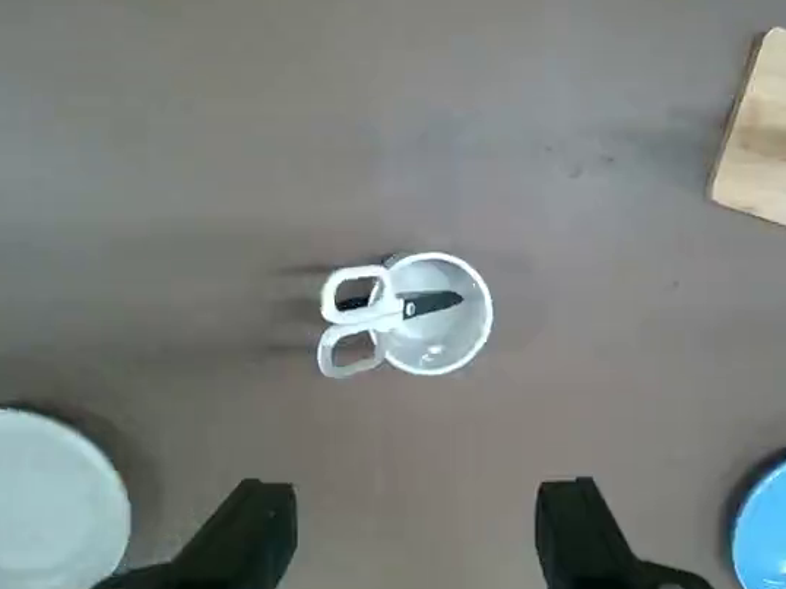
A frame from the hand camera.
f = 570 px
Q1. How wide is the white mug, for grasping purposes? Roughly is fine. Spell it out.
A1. nine centimetres

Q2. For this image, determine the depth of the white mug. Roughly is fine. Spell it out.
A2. forty-eight centimetres

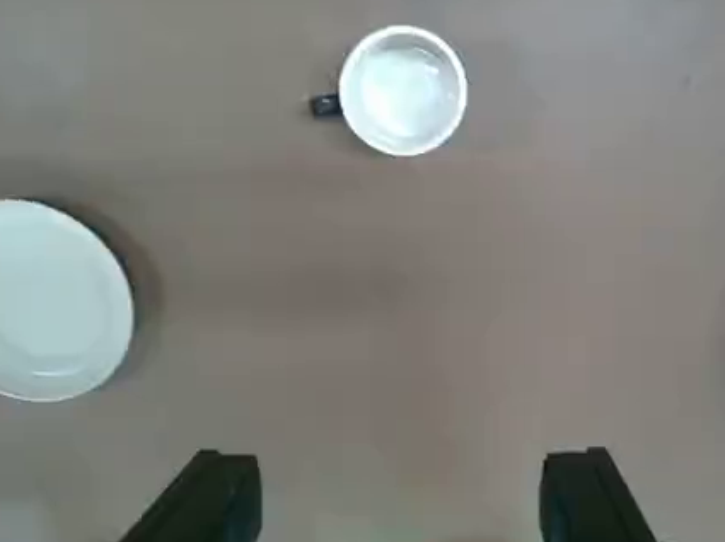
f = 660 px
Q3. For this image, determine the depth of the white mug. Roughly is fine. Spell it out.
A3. fifty-seven centimetres

